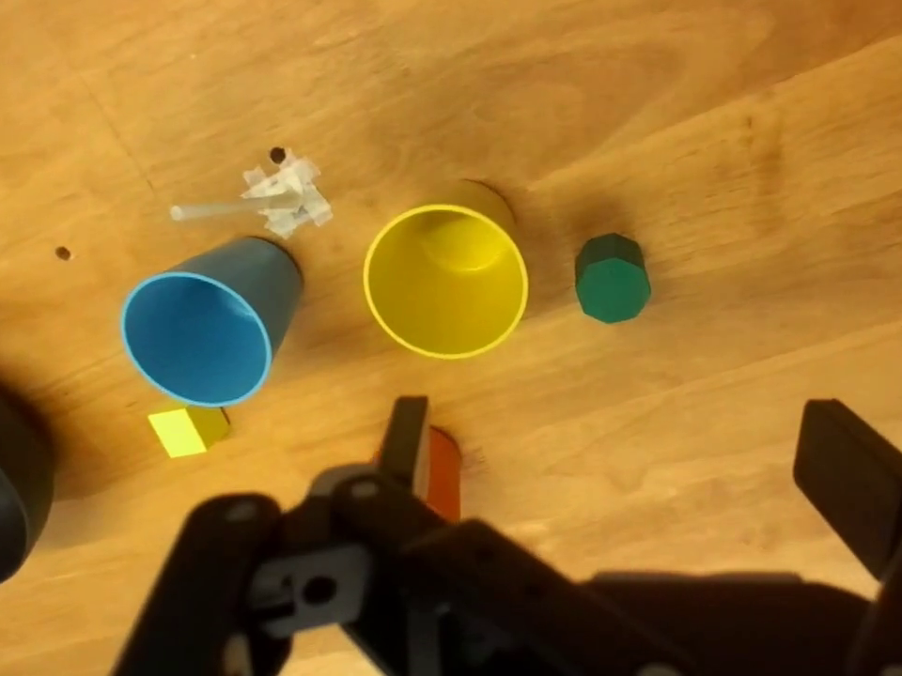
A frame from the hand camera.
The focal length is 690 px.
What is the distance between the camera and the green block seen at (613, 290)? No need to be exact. 362 millimetres
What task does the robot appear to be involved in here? It seems to be picking up or sorting small coloured blocks and cups on a wooden surface.
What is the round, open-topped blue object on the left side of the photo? A blue cup
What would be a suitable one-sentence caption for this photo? A dark robot gripper hovers over colourful cups and small blocks on a wooden surface.
